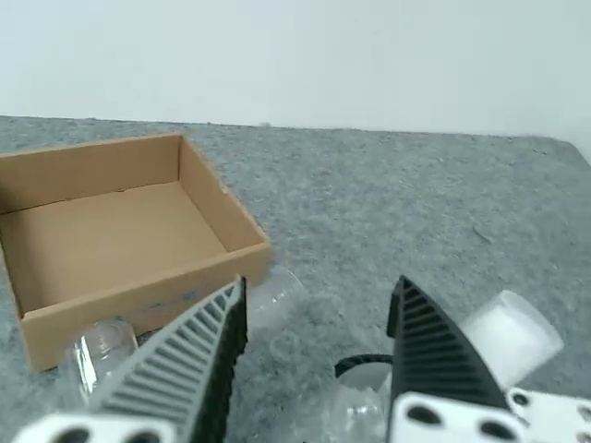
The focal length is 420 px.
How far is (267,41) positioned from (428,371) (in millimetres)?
521

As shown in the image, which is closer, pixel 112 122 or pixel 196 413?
pixel 196 413

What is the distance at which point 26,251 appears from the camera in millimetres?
355

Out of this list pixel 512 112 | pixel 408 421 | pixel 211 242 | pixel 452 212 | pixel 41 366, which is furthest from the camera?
pixel 512 112

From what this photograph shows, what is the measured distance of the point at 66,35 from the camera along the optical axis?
0.453 meters

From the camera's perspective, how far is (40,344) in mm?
265

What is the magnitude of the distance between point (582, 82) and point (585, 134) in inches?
4.50

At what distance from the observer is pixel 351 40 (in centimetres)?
56.6

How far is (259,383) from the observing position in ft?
1.019

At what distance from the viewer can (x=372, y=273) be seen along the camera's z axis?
418 mm

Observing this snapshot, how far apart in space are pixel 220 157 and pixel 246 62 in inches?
5.32

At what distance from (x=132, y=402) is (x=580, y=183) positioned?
2.408 feet

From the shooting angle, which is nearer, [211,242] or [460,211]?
[211,242]

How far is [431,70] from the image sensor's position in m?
0.637

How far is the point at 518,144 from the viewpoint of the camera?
68.3 centimetres

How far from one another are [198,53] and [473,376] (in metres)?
0.515

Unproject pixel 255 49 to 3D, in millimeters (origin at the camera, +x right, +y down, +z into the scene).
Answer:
(-50, -227, 534)

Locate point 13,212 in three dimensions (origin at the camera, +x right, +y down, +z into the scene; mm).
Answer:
(-257, -13, 382)

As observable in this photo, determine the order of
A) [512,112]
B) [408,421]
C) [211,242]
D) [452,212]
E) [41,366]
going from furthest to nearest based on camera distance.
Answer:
[512,112], [452,212], [211,242], [41,366], [408,421]

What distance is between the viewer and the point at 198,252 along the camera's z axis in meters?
0.390

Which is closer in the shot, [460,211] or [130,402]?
[130,402]

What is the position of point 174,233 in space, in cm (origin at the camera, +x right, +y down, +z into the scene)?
(-11.5, 0.7, 40.2)

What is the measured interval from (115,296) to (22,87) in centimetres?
34.3
